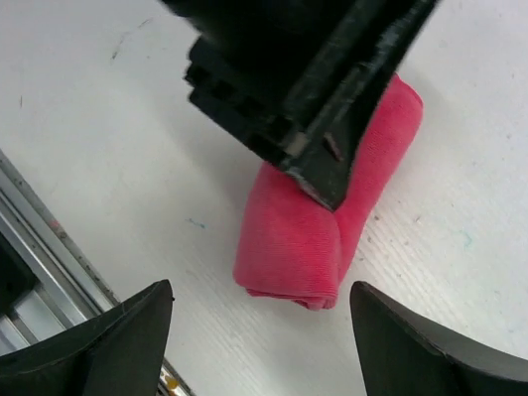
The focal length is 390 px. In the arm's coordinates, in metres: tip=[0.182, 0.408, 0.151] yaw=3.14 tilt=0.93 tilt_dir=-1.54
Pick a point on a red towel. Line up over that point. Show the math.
Red towel: at (297, 247)
Where the gripper would land: (267, 283)
Offset right in the picture ≈ 0.016 m
Offset up in the picture ≈ 0.020 m
Picture right, in the arm's axes = (cos(yaw), sin(yaw)) = (cos(3.14), sin(3.14)) = (-1.000, 0.002)
Picture up, in the arm's axes = (-sin(yaw), cos(yaw)) = (-0.002, -1.000)
Move = offset right × picture right + offset up × picture up = 0.016 × (-1.000, 0.002) + 0.020 × (-0.002, -1.000) = (-0.016, -0.020) m
Target = tip + move = (0.182, 0.408) + (-0.016, -0.020) = (0.166, 0.388) m
Distance to move = √((-0.016)² + (-0.020)²) = 0.026 m
Already lined up (within 0.02 m)? 0.026 ≥ 0.02, so no
